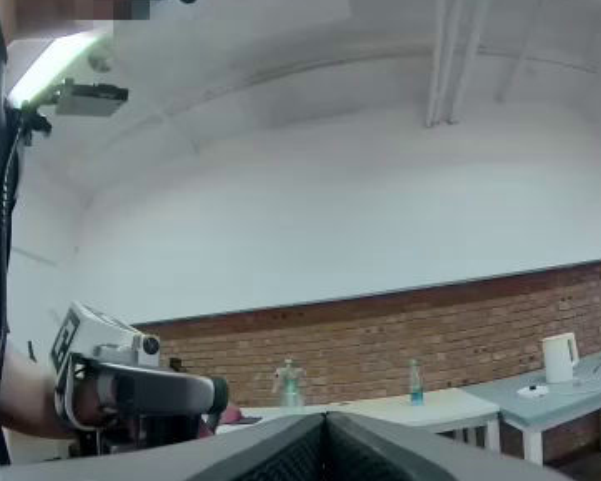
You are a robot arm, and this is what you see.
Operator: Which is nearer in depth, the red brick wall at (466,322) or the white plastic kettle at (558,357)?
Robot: The white plastic kettle
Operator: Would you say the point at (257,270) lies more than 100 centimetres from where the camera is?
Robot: Yep
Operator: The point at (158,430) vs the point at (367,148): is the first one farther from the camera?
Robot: Nope
